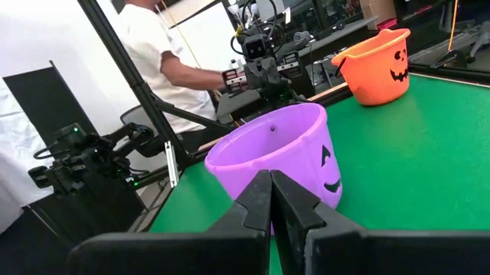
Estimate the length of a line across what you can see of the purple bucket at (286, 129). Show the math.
True size: about 14.8 cm
Edge pixels: (217, 178), (333, 152)
Apparent size = sqrt((333 - 217)^2 + (178 - 152)^2) = 119 px
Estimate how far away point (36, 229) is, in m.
1.792
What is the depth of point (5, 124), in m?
1.833
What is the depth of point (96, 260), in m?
0.035
